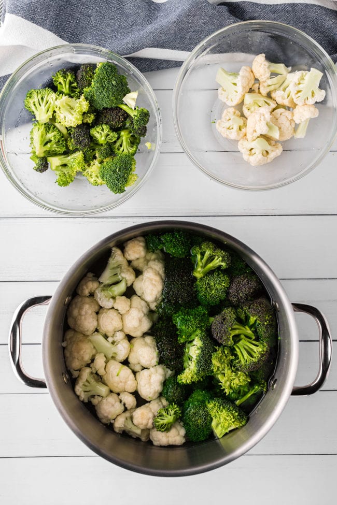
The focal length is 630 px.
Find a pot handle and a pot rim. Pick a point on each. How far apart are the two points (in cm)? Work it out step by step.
Pot handle: at (322, 350), depth ~ 66.7 cm
Pot rim: at (255, 261), depth ~ 65.8 cm
Gap across the image ~ 11.9 cm
Depth gap = 66.7 - 65.8 = 0.9 cm
Total distance = sqrt(gap across the image**2 + depth gap**2) = sqrt(11.9**2 + 0.9**2) = 11.9 cm
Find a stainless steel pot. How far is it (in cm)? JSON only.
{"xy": [146, 451], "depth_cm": 70.3}
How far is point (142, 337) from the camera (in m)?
0.726
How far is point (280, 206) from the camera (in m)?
0.737
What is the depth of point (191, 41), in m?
0.702
